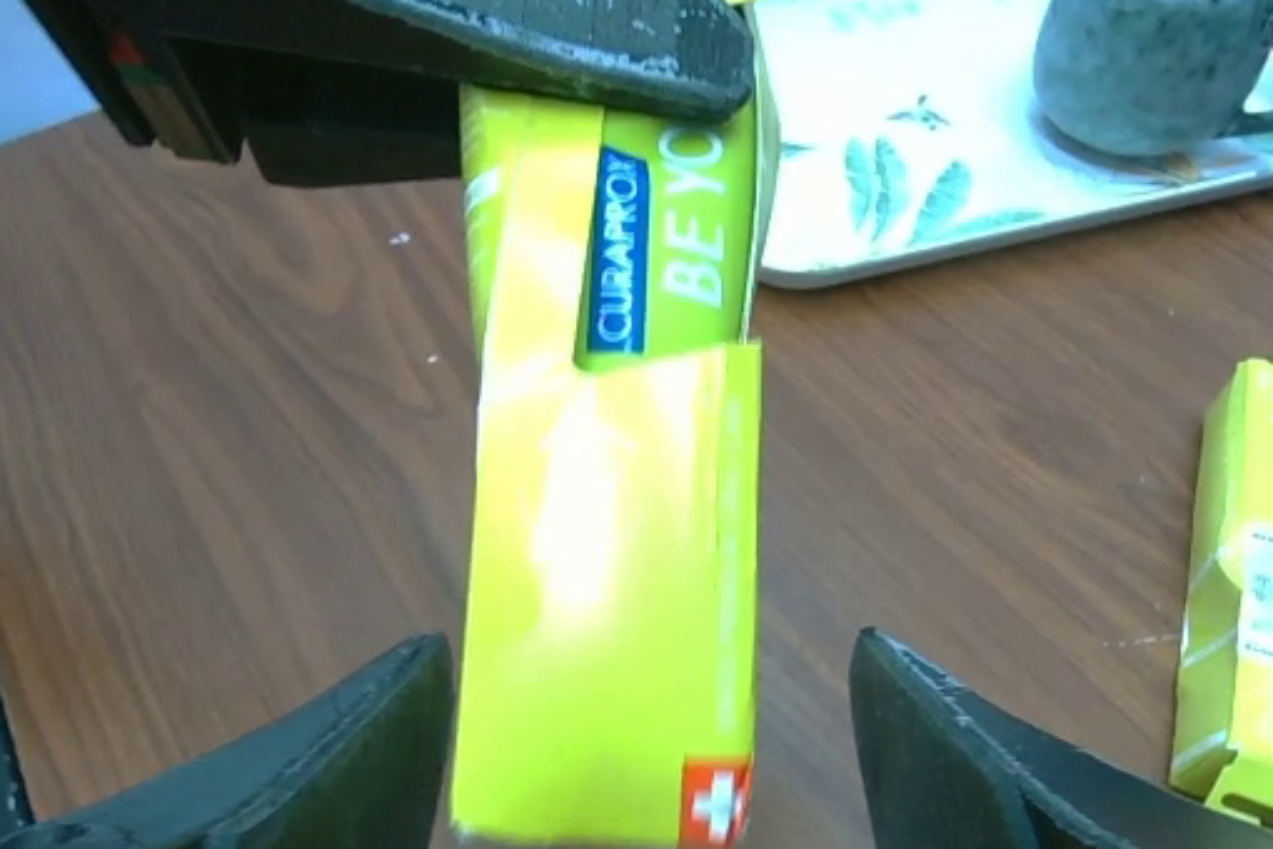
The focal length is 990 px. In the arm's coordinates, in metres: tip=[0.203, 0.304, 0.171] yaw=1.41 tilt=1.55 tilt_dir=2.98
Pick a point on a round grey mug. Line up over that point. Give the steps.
Round grey mug: at (1166, 21)
Going straight down, the gripper lands at: (647, 655)
Error right in the picture: about 0.203 m
Error up in the picture: about 0.331 m
Picture right, in the arm's axes = (cos(yaw), sin(yaw)) = (cos(1.41), sin(1.41)) = (0.160, 0.987)
Picture up, in the arm's axes = (-sin(yaw), cos(yaw)) = (-0.987, 0.160)
Move = error right * picture right + error up * picture up = 0.203 * (0.160, 0.987) + 0.331 * (-0.987, 0.160) = (-0.294, 0.253) m
Goal = tip + move = (0.203, 0.304) + (-0.294, 0.253) = (-0.091, 0.557) m
Distance to move = sqrt((-0.294)^2 + 0.253^2) = 0.388 m
Already lined up (within 0.02 m)? 0.388 >= 0.02, so no
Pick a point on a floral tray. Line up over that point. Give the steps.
Floral tray: at (922, 158)
Going straight down, the gripper lands at: (647, 655)
Error right in the picture: about 0.118 m
Error up in the picture: about 0.355 m
Picture right, in the arm's axes = (cos(yaw), sin(yaw)) = (cos(1.41), sin(1.41)) = (0.160, 0.987)
Picture up, in the arm's axes = (-sin(yaw), cos(yaw)) = (-0.987, 0.160)
Move = error right * picture right + error up * picture up = 0.118 * (0.160, 0.987) + 0.355 * (-0.987, 0.160) = (-0.332, 0.173) m
Goal = tip + move = (0.203, 0.304) + (-0.332, 0.173) = (-0.129, 0.477) m
Distance to move = sqrt((-0.332)^2 + 0.173^2) = 0.374 m
Already lined up (within 0.02 m)? 0.374 >= 0.02, so no
